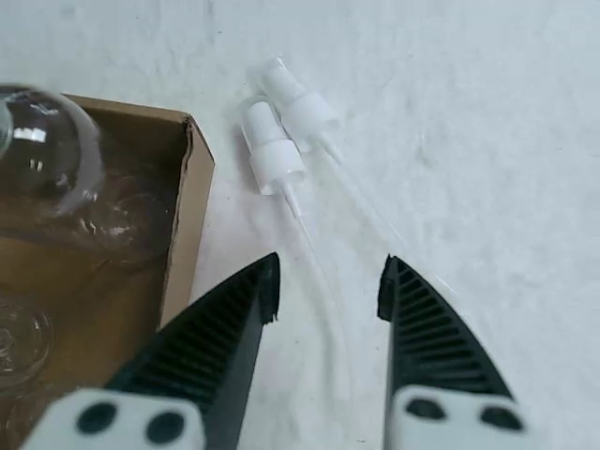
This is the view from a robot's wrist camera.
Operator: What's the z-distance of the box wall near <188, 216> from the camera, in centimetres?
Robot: It's about 17.6 centimetres away.
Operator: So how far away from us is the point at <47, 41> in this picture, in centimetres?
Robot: Its depth is about 22.4 centimetres.
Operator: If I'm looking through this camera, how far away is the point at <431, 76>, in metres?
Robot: I'd say 0.229 metres.
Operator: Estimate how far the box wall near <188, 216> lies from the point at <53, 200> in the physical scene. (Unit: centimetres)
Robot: About 5.8 centimetres.
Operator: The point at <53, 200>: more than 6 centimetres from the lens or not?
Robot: yes
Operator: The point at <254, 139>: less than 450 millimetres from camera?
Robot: yes
